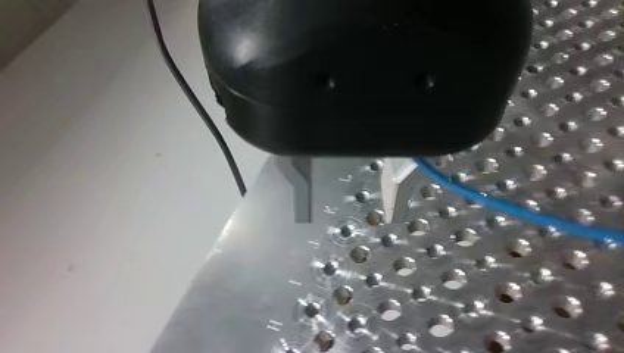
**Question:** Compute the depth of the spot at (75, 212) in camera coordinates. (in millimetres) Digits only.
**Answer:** 1138

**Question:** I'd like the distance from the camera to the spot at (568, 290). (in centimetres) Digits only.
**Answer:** 16.7

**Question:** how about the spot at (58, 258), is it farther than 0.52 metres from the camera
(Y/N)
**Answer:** Y

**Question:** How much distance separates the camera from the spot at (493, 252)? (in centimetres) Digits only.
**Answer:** 18.3

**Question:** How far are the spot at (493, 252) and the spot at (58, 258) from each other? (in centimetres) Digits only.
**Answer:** 111.8

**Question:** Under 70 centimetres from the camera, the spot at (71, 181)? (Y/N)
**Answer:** N

